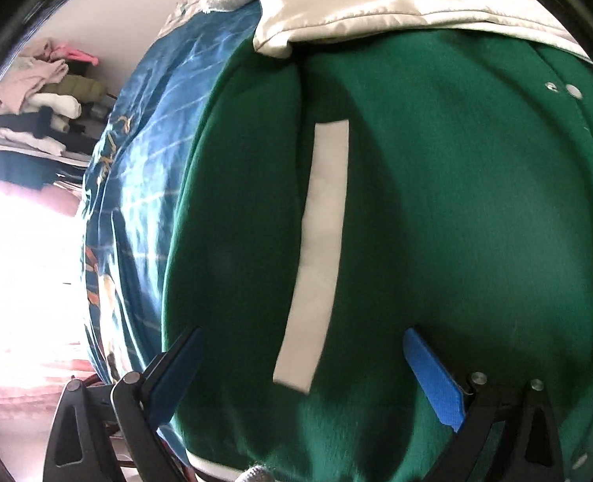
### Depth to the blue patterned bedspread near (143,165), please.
The blue patterned bedspread near (143,165) sits about 269 mm away.

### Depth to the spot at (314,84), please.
The spot at (314,84) sits about 150 mm away.

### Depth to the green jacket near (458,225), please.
The green jacket near (458,225) sits about 103 mm away.

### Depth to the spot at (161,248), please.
The spot at (161,248) sits about 202 mm away.

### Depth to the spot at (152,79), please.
The spot at (152,79) sits about 355 mm away.

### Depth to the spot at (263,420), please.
The spot at (263,420) sits about 116 mm away.

